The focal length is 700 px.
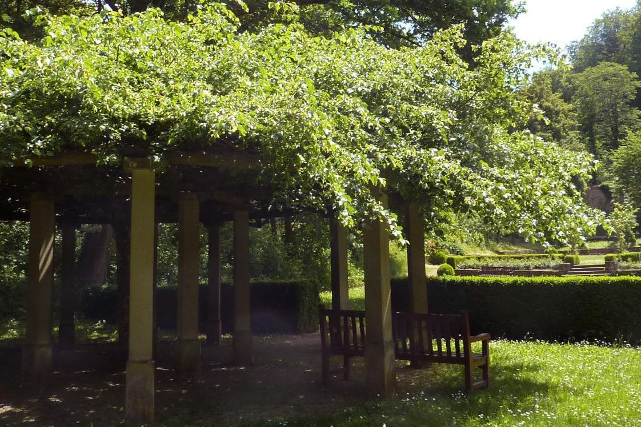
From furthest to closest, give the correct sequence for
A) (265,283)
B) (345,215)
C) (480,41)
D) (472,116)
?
(265,283) → (480,41) → (472,116) → (345,215)

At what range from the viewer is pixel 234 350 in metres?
11.6

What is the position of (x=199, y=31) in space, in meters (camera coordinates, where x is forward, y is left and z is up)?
(8.27, 1.46, 2.19)

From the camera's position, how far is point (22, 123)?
638 cm

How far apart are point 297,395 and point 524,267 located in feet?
76.9

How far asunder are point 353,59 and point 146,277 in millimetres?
3633

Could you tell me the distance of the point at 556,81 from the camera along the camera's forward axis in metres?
79.2

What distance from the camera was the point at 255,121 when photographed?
6.20 meters

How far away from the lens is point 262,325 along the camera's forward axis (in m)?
17.3

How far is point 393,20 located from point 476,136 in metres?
5.24

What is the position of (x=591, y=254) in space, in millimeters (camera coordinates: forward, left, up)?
(43462, -16887, -2522)

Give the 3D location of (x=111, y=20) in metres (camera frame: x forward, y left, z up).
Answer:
(8.33, 2.53, 2.34)

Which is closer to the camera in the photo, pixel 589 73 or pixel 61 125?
pixel 61 125

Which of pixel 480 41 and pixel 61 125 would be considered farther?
pixel 480 41

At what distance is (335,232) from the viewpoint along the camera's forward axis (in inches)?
429

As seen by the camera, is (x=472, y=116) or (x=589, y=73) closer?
(x=472, y=116)

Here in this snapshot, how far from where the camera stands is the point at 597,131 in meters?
72.4

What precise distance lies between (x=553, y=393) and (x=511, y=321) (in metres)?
6.32

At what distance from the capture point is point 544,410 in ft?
23.4

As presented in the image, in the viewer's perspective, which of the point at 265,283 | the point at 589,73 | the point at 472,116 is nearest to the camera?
the point at 472,116

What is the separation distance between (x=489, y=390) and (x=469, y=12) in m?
7.63

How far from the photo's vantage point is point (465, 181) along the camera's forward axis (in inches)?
301

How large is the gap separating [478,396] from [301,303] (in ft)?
30.5
